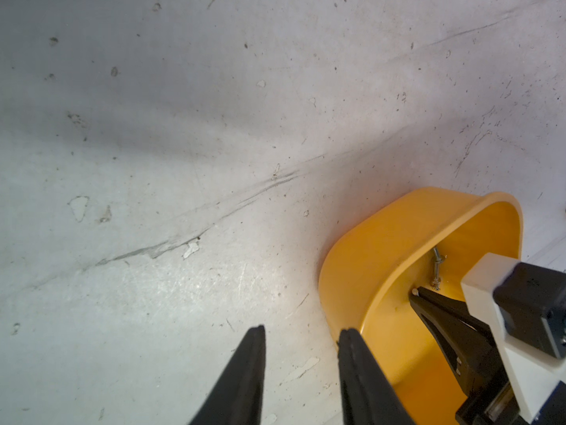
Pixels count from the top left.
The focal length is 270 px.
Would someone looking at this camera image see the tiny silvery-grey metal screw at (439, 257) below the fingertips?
no
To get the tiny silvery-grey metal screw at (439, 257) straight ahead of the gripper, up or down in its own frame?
down
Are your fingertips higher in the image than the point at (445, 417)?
yes
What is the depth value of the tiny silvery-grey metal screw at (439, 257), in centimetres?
26.9
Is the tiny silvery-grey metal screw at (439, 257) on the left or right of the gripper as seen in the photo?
right
